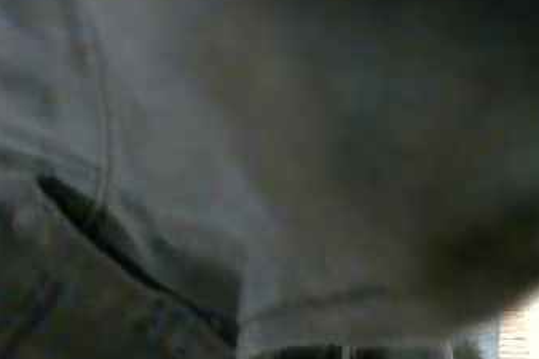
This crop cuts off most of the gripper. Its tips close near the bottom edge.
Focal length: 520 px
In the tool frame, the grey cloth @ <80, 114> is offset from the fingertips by 6.3cm to the left, 3.0cm up and 4.3cm forward.
